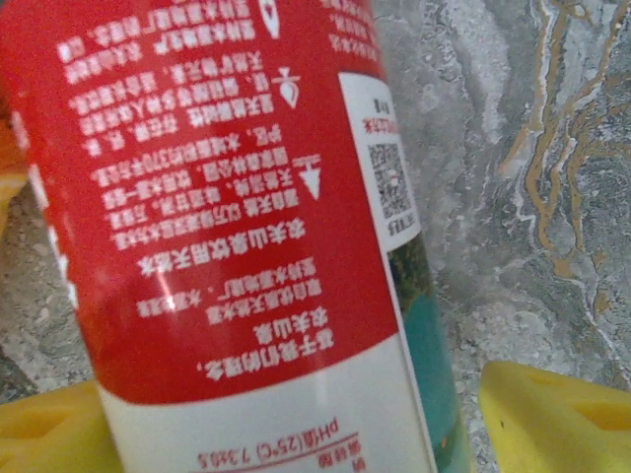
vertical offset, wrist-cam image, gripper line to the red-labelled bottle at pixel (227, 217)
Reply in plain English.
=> It's 5.4 cm up.
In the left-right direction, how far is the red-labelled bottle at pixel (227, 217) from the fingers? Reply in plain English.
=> Best guess: 1.2 cm to the left.
